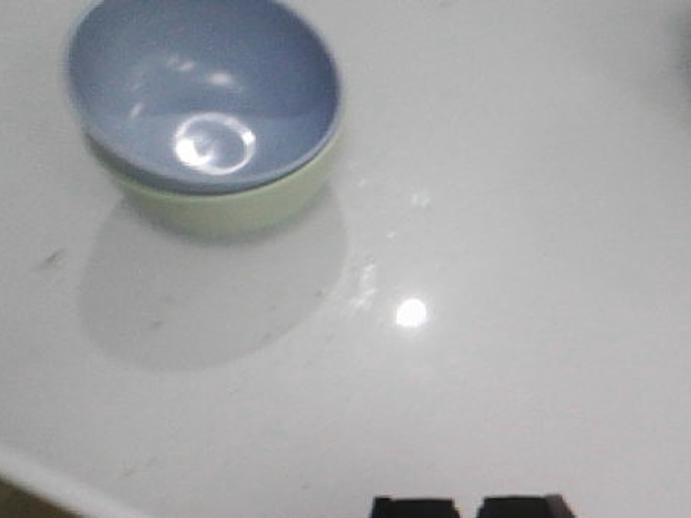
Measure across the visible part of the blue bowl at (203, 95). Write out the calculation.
Actual span ≈ 13.0 cm
Edges: (72, 97), (339, 97)
Span in the image = 339 - 72 = 267 px
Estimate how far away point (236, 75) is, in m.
0.443
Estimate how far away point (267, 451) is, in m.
0.363
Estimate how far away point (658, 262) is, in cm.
43.9
